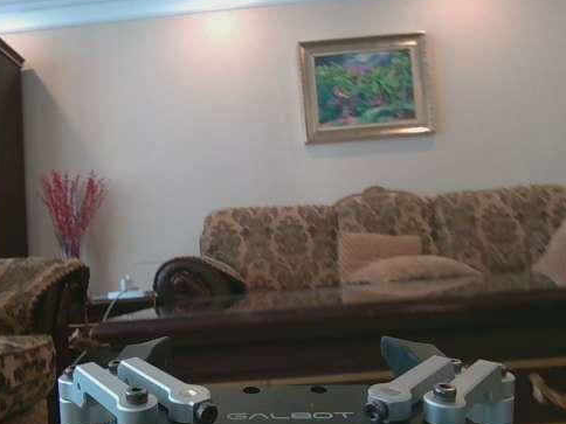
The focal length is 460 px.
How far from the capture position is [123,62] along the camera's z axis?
2.99m

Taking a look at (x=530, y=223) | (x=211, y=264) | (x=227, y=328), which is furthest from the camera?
(x=530, y=223)

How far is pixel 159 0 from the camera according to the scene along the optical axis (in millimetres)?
3043

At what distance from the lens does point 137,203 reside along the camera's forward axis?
2852 mm

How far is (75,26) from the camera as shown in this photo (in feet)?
9.91

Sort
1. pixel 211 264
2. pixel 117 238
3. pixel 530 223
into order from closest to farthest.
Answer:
pixel 211 264 → pixel 530 223 → pixel 117 238

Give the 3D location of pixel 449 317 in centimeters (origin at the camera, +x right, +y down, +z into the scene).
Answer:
(23.2, 14.8, 65.2)

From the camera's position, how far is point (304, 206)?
2.63 metres

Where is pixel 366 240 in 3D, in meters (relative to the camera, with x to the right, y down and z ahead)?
(0.438, 0.151, 2.469)

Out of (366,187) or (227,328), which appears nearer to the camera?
(227,328)

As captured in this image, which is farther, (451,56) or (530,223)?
(451,56)

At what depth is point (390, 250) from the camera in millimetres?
2426

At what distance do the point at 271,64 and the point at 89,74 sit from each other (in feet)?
3.90

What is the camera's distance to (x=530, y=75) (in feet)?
9.92

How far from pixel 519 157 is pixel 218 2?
2.14 m

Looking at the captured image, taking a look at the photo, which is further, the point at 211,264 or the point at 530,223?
the point at 530,223

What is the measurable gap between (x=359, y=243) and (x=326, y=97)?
1034 millimetres

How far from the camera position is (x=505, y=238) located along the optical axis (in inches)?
98.42

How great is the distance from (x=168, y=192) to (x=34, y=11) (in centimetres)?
154.4

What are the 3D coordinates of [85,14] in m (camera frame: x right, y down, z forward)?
(-1.302, -1.305, 3.025)

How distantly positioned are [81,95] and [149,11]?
71.0cm

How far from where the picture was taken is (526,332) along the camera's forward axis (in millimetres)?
667

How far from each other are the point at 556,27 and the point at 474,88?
0.65m
